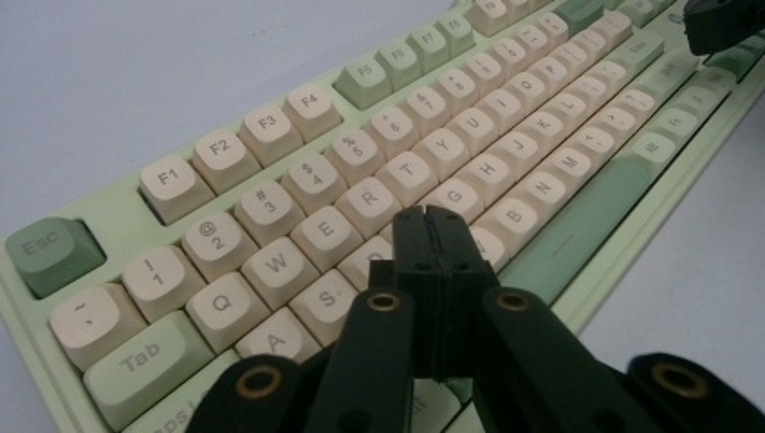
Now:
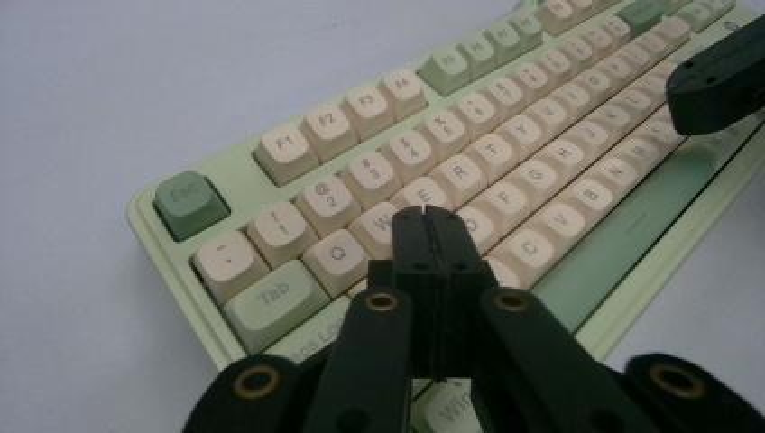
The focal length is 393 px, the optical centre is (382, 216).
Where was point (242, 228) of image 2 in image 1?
[115, 279]
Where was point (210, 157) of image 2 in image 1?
[88, 196]
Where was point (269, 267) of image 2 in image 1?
[146, 323]
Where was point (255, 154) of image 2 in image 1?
[140, 189]
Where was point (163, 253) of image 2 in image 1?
[19, 316]
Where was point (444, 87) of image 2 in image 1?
[361, 100]
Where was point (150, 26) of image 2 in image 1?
[57, 39]
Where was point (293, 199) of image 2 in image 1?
[177, 241]
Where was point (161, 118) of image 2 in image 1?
[61, 144]
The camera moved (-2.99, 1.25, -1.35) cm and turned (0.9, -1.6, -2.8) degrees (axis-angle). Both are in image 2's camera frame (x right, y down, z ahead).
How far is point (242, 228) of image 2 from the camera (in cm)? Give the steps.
Same point in image 1: (115, 279)
Lens distortion: small
Corrected for the turn = (115, 279) rotated by (-0.9, 1.6, 2.8) degrees = (127, 271)
Disparity in x = 127 - 242 = -115 px
Pixels from centre = 127 - 382 = -255 px
Depth = (focal length · move right - pixels from centre · move ahead) / disparity = (393 · (-2.99) - (-255) · (-1.35)) / (-115) = (-1175.07 - 344.25) / (-115) = -1519.32 / (-115) = 13.2 cm
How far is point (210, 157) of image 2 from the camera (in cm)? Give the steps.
Same point in image 1: (88, 196)
Lens distortion: small
Corrected for the turn = (88, 196) rotated by (-0.9, 1.6, 2.8) degrees = (106, 189)
Disparity in x = 106 - 210 = -104 px
Pixels from centre = 106 - 382 = -276 px
Depth = (focal length · move right - pixels from centre · move ahead) / disparity = (393 · (-2.99) - (-276) · (-1.35)) / (-104) = (-1175.07 - 372.6) / (-104) = -1547.67 / (-104) = 14.9 cm
